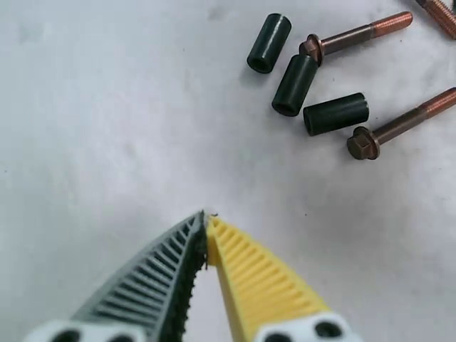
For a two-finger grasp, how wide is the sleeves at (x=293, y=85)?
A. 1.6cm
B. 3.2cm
A. 1.6cm
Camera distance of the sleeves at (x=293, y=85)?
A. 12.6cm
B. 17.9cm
B. 17.9cm
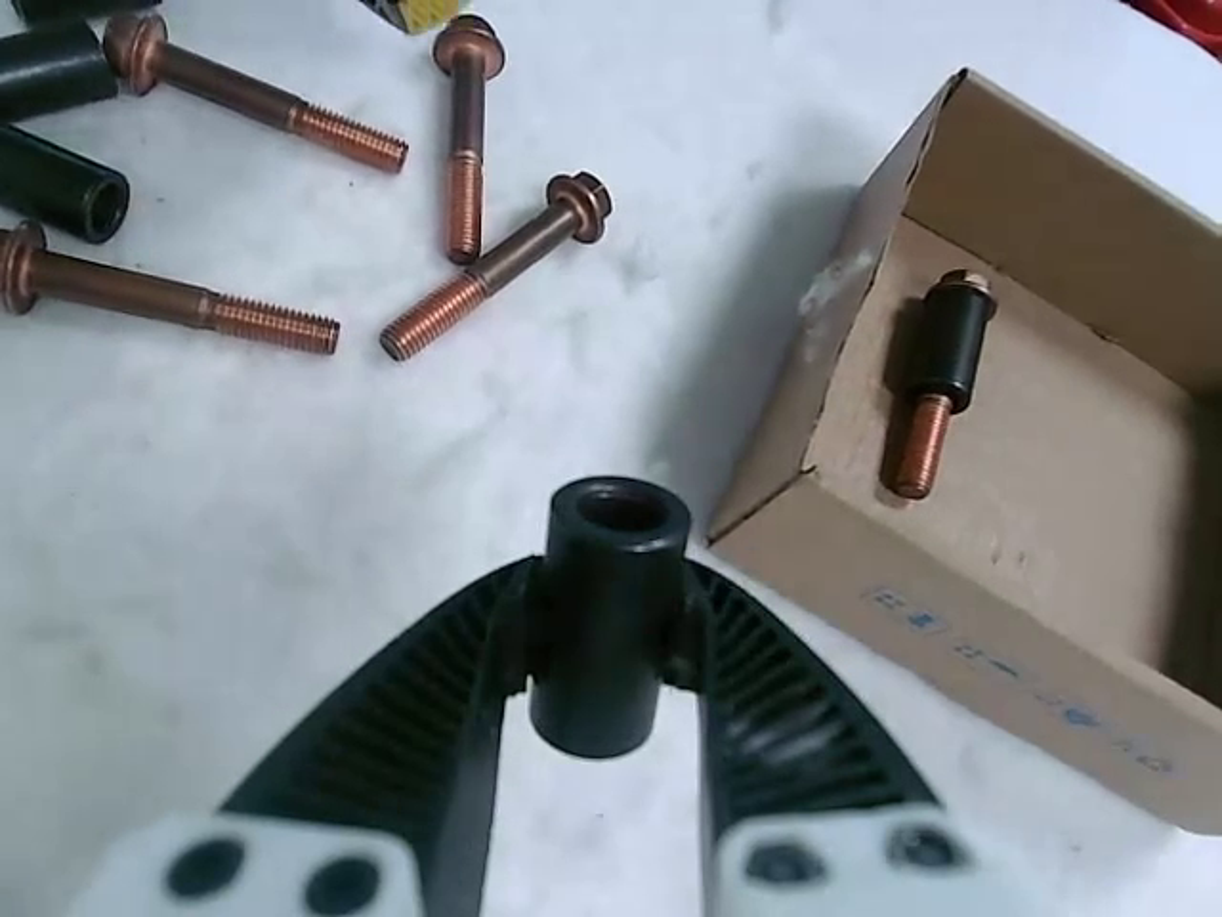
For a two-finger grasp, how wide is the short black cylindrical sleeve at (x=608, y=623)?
1.9cm
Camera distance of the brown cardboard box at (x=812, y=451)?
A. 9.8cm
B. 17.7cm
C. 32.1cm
B. 17.7cm
